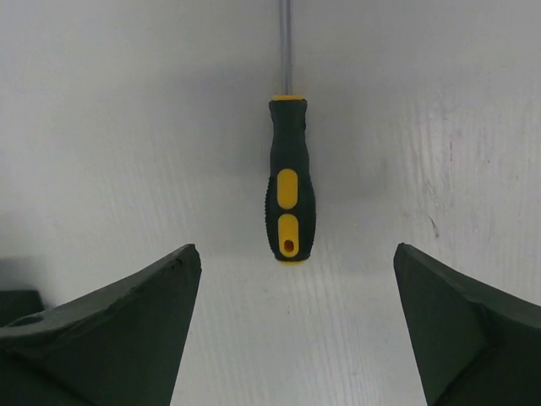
Give the depth of the point at (133, 113) relative to the camera.
1: 432 millimeters
2: 133 millimeters
3: 197 millimeters
4: 292 millimeters

3

What distance separates the point at (113, 139) from the camera?
1: 390 millimeters
2: 749 millimeters
3: 203 millimeters

3

Which has more distance from the camera: the point at (303, 51) or the point at (95, 248)?
1: the point at (303, 51)
2: the point at (95, 248)

2

